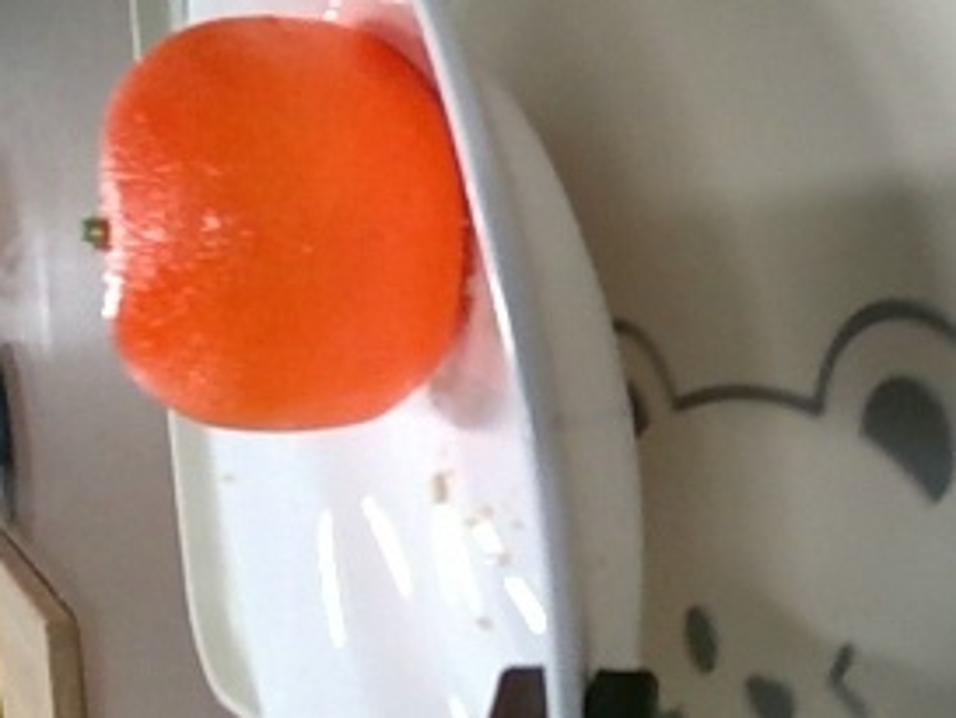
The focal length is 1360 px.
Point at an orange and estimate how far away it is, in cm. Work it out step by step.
Position in the image: (288, 229)
Opposite edges: (285, 19), (285, 429)
Size in the image = 429 − 19 = 410 px
True size ≈ 6.8 cm
Distance from the camera = focal length × true size ÷ size in the image = 1360 × 6.8 ÷ 410 = 22.6 cm
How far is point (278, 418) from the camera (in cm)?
22.7
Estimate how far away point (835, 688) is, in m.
0.182
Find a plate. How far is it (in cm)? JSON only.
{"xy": [372, 569], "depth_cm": 28.3}
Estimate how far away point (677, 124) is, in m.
0.206
